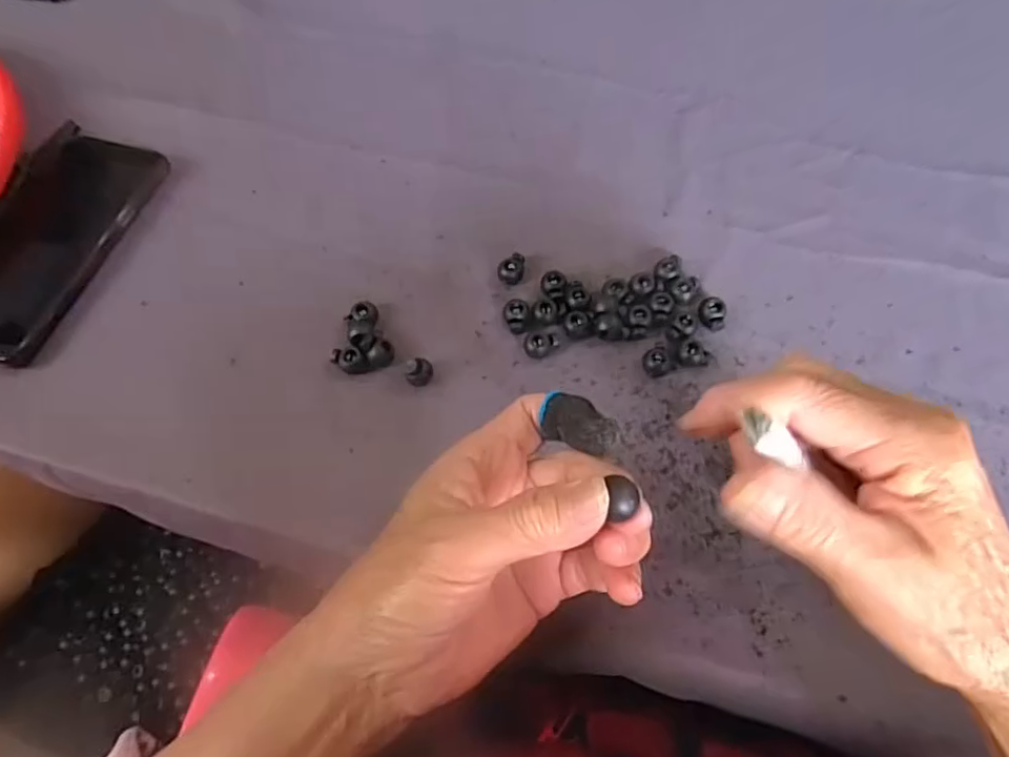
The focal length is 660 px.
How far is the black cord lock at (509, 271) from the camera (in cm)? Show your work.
Edges: (514, 252), (513, 285)
Physical span: about 2.0 cm
Span in pixels = sqrt((514 - 513)^2 + (285 - 252)^2) = 33 px
Depth = focal length * physical span / span in pixels = 660 * 2.0 / 33 = 40.0 cm
